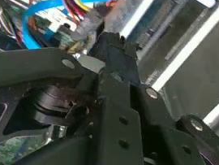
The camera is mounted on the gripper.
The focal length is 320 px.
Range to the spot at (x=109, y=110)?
92 millimetres

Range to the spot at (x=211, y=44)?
300 millimetres

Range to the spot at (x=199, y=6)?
195 millimetres

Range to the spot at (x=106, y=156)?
75 millimetres

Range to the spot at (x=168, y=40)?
207 millimetres

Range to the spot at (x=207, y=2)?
183 millimetres

